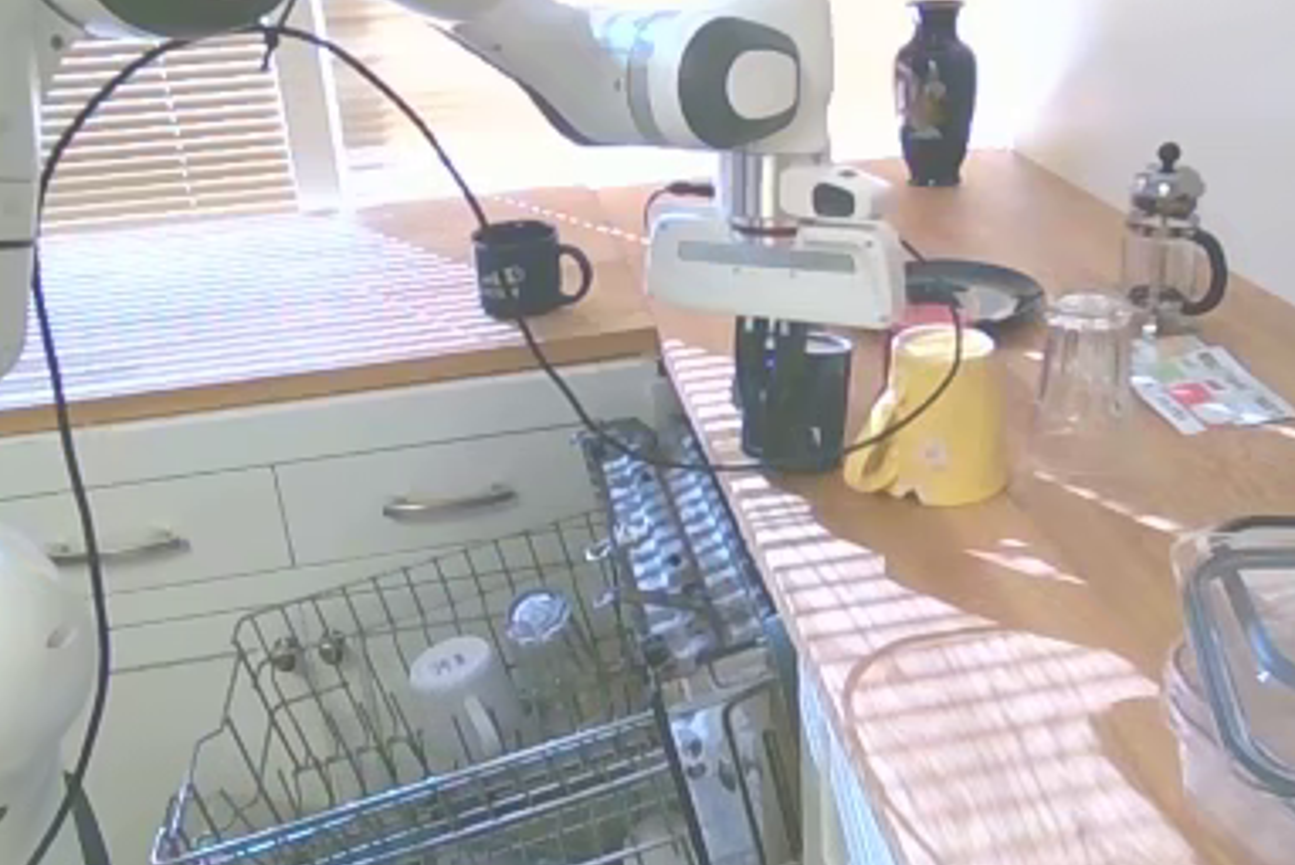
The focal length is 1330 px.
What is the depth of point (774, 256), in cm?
98.0
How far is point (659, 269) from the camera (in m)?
1.022
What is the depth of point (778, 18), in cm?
90.1
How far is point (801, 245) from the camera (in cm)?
96.9
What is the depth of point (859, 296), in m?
0.955
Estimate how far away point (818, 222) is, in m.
0.947
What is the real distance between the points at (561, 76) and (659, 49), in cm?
8.8
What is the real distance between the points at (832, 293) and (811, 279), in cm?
1.8
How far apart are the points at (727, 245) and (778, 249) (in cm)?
4.1
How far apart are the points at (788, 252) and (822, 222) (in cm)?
4.1
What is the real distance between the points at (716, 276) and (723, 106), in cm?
17.6
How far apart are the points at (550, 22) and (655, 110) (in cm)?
10.2
